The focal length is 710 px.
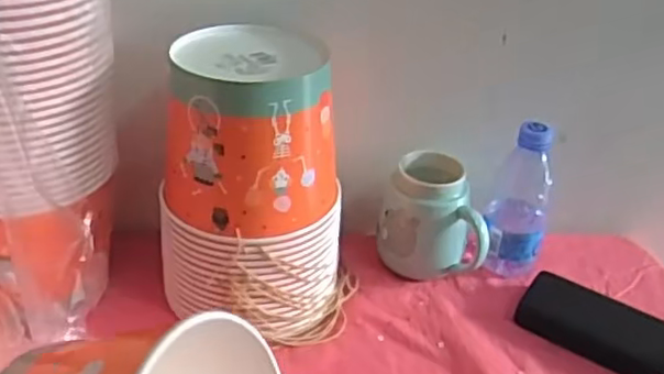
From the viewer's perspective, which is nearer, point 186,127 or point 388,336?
point 186,127

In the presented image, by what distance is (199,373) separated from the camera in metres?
0.50

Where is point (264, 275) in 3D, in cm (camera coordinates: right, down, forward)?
(-5.7, 7.5, 60.0)

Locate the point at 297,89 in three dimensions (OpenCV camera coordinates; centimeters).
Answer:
(-2.8, -7.8, 56.5)

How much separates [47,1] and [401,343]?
16.22 inches

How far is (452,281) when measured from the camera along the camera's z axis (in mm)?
731

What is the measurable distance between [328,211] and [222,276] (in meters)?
0.11

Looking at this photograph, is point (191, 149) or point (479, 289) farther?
point (479, 289)

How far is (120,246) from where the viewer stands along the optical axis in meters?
0.74

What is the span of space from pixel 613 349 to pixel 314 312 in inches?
11.06

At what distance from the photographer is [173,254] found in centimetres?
64.1

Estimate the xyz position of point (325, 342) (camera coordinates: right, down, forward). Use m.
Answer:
(-0.006, 0.143, 0.647)

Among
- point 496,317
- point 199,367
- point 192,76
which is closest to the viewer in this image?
point 199,367

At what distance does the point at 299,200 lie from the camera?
0.59 meters

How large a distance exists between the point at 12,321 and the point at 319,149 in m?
0.28

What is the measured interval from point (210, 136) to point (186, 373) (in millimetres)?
178

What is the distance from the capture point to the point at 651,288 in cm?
74.5

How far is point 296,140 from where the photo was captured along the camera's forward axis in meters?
0.58

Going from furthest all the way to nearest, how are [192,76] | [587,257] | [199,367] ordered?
[587,257] > [192,76] > [199,367]

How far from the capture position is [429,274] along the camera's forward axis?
2.345ft

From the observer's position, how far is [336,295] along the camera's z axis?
2.259 ft

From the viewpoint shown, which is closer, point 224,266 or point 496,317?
point 224,266

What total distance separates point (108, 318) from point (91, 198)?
199 millimetres
